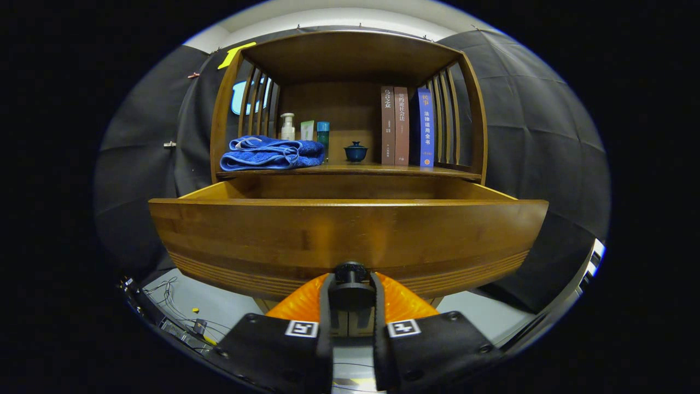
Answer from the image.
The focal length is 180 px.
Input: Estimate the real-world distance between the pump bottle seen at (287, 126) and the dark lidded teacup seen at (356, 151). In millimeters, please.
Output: 231 mm
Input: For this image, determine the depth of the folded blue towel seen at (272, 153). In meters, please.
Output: 0.27 m
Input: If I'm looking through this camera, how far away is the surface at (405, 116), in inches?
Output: 17 in
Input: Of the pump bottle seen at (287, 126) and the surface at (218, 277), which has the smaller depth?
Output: the surface at (218, 277)
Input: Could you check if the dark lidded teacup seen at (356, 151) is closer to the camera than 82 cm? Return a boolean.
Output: true
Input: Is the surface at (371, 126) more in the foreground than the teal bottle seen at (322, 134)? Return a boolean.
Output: false
